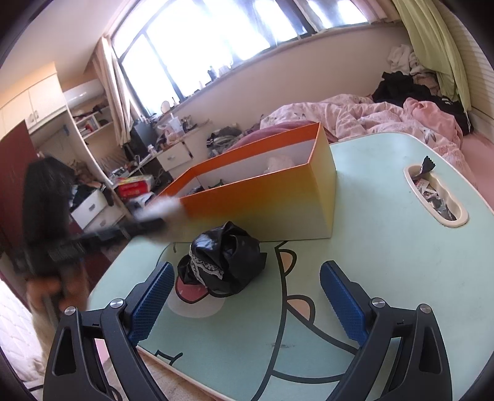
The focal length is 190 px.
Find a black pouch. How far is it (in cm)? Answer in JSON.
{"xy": [225, 258], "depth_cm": 13.2}
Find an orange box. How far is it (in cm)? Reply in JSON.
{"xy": [289, 204], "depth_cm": 13.9}
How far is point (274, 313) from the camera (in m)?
0.12
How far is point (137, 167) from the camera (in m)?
1.72
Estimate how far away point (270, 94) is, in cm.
122.9
